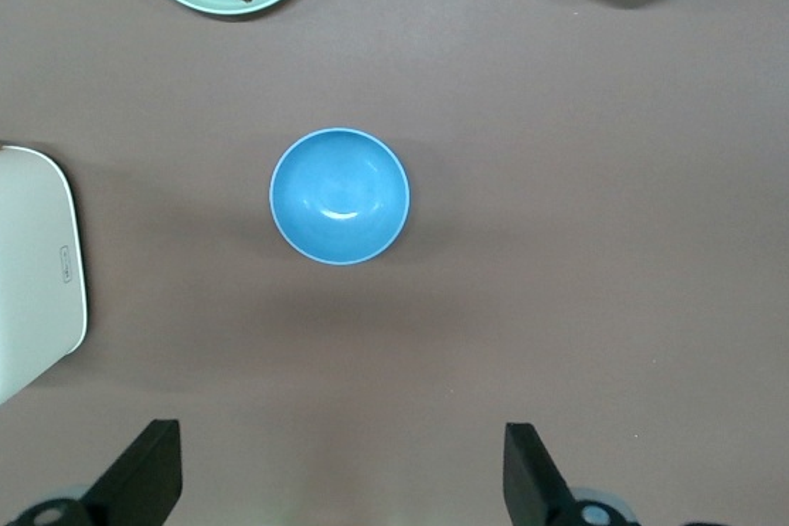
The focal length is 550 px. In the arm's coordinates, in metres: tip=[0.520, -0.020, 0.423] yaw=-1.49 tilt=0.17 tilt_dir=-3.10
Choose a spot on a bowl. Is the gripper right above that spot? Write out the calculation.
Bowl: at (339, 193)
Going straight down, the gripper lands at: (371, 184)
Error right in the picture ≈ -0.034 m
Error up in the picture ≈ -0.009 m
Picture right, in the arm's axes = (cos(yaw), sin(yaw)) = (cos(-1.49), sin(-1.49)) = (0.081, -0.997)
Picture up, in the arm's axes = (-sin(yaw), cos(yaw)) = (0.997, 0.081)
Move = error right × picture right + error up × picture up = -0.034 × (0.081, -0.997) + (-0.009) × (0.997, 0.081) = (-0.012, 0.033) m
Goal = tip + move = (0.520, -0.020) + (-0.012, 0.033) = (0.508, 0.013) m
Length of the move = √((-0.012)² + 0.033²) = 0.035 m
Lined up (within 0.02 m)? 0.035 ≥ 0.02, so no
